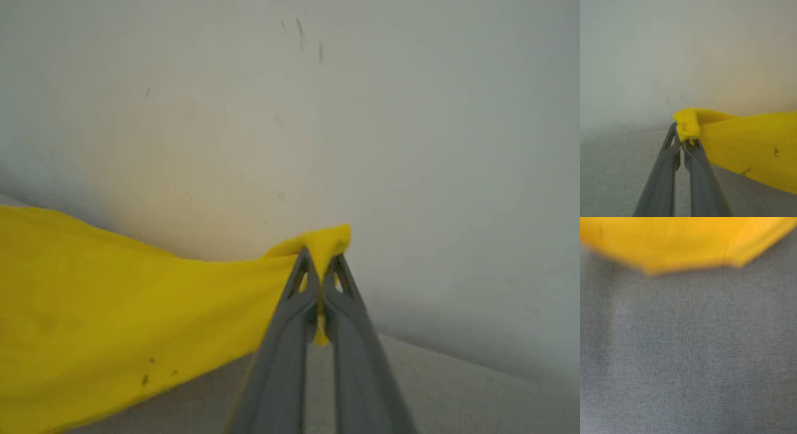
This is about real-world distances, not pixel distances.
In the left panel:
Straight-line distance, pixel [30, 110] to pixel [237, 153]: 30.6 centimetres.
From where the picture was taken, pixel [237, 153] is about 32.9 centimetres away.
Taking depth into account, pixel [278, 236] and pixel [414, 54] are 25.2 centimetres apart.
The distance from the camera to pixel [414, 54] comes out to 21.8 centimetres.
